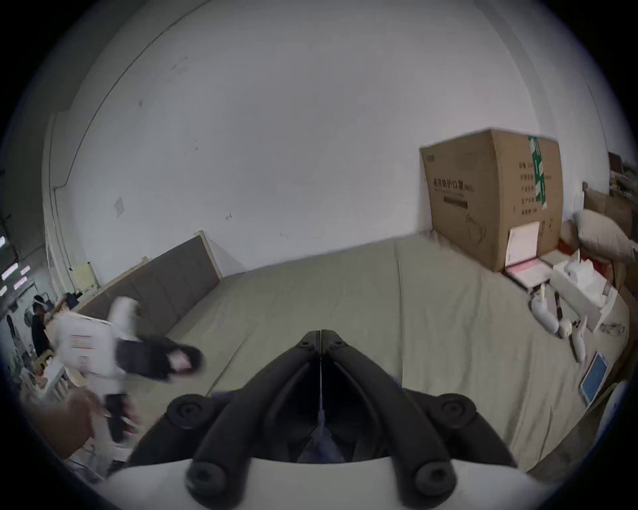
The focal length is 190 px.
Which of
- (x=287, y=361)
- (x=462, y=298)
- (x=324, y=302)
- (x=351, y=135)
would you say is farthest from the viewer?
(x=351, y=135)

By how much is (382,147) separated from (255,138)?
0.736 metres

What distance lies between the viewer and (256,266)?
1.253 metres

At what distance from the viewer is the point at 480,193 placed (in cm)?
49.8

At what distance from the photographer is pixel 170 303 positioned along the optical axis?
2.581 feet

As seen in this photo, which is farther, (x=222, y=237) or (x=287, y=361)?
(x=222, y=237)

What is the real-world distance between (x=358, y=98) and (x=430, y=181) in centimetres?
62.2

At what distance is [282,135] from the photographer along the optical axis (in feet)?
3.016

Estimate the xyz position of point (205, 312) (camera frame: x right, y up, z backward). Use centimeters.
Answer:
(-57.7, -29.0, -82.6)

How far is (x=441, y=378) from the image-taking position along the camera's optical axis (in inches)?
11.00

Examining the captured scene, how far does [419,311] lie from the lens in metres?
0.480

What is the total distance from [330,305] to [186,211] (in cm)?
123.2

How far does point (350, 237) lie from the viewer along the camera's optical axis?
1.115 m

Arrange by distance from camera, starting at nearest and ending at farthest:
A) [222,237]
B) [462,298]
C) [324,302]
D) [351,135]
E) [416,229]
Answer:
[462,298], [324,302], [351,135], [416,229], [222,237]

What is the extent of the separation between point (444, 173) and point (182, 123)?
1.677m

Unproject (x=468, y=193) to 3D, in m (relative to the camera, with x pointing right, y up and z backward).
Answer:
(0.604, 0.249, -0.580)

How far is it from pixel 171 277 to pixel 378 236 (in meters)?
1.230

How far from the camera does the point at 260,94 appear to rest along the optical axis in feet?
2.672

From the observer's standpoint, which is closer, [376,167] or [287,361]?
[287,361]

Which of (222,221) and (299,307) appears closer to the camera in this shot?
(299,307)

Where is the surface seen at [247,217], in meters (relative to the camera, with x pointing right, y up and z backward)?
(-0.451, 0.237, -1.128)

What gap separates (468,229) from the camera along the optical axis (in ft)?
2.111

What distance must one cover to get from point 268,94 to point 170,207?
3.529 ft
